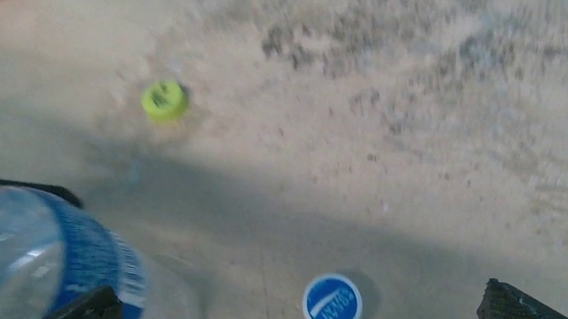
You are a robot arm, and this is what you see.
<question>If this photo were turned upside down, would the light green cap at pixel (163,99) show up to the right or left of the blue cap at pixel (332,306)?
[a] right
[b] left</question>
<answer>[a]</answer>
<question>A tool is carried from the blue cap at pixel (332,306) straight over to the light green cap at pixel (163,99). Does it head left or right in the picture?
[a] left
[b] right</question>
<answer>[a]</answer>
